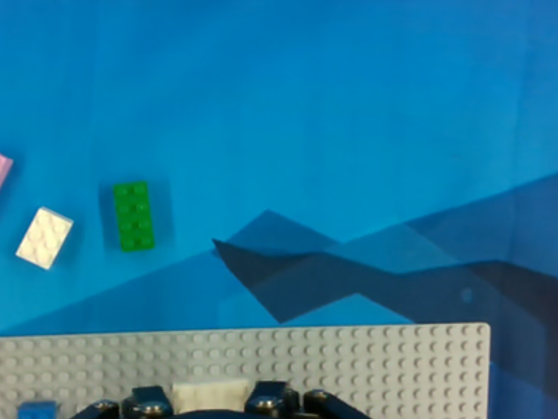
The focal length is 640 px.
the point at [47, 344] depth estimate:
11.6 inches.
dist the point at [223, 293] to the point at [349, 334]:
2.6 inches.
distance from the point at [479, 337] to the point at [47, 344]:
8.4 inches.
